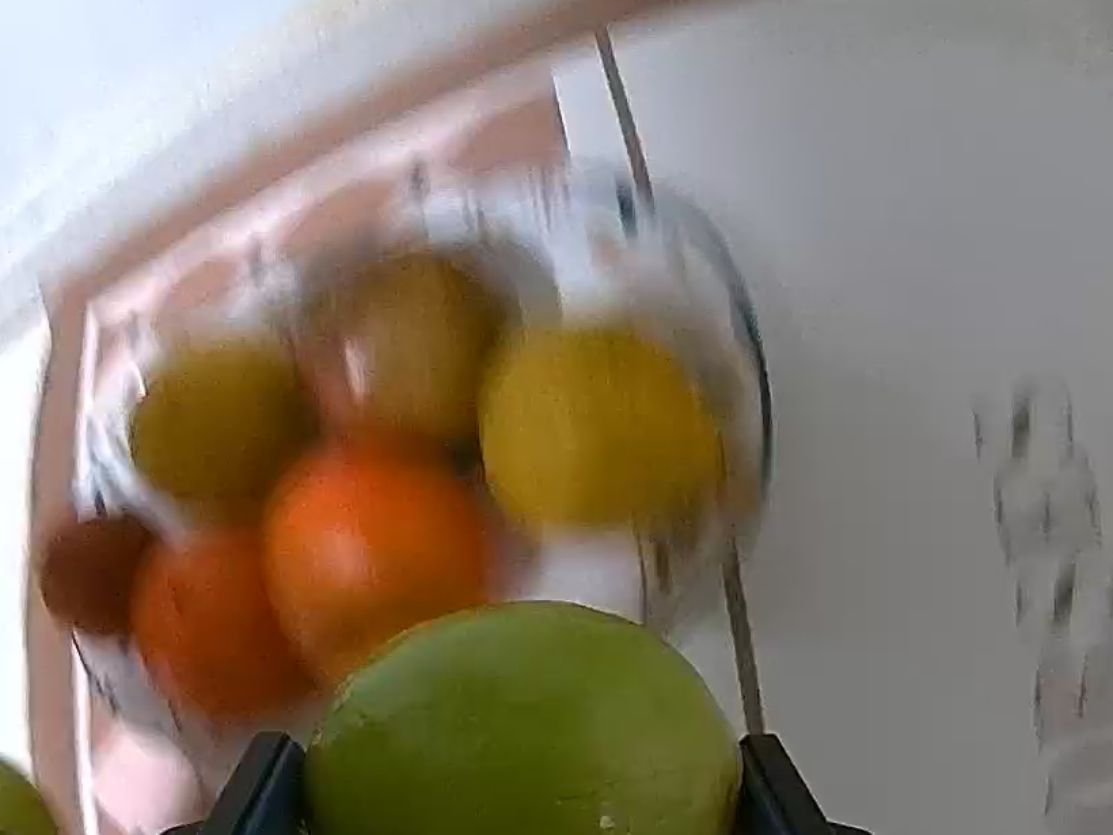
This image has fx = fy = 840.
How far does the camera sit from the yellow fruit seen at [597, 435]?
Close to 18.3 cm.
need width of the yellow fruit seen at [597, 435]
Looks like 5.5 cm.
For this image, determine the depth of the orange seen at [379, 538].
It's 20.4 cm away.
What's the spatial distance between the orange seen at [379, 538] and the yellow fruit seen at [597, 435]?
About 6.0 cm, straight-line.
